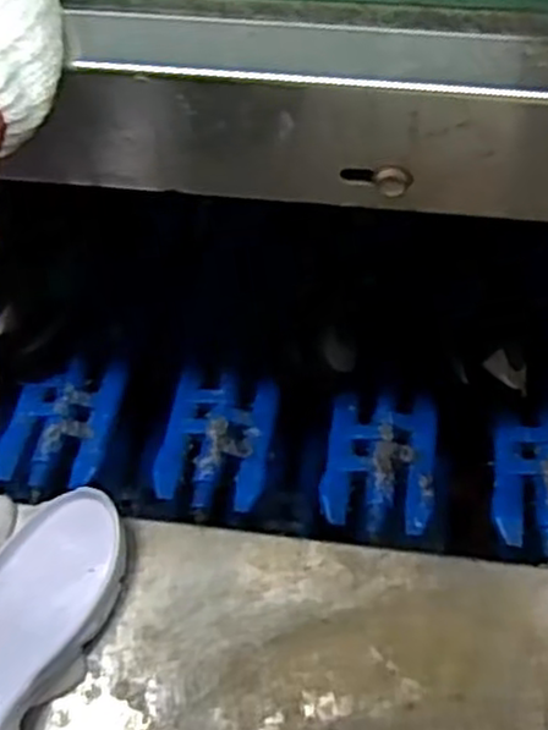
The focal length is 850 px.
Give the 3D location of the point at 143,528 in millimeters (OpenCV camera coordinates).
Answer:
(-102, 128, 675)

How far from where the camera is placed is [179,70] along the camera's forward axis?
36.6 centimetres

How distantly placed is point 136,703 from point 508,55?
1.568ft

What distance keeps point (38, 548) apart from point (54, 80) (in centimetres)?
38.6

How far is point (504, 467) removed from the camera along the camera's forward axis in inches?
27.94

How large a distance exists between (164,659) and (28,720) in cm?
9.7

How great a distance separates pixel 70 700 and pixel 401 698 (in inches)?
9.04

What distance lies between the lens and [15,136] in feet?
1.172

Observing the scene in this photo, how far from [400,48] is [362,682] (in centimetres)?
42.4

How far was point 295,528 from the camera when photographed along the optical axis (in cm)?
90.3

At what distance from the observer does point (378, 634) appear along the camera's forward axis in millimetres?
607

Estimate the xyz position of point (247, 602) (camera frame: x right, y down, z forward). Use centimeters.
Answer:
(-1.9, 17.2, 62.6)

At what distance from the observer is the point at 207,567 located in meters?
0.645

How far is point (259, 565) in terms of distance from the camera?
25.25 inches

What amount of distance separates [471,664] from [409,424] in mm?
219

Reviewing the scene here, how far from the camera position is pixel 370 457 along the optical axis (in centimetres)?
71.5

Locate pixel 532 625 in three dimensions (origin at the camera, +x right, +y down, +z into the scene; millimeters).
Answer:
(182, 183, 596)

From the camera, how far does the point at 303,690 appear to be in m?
0.588
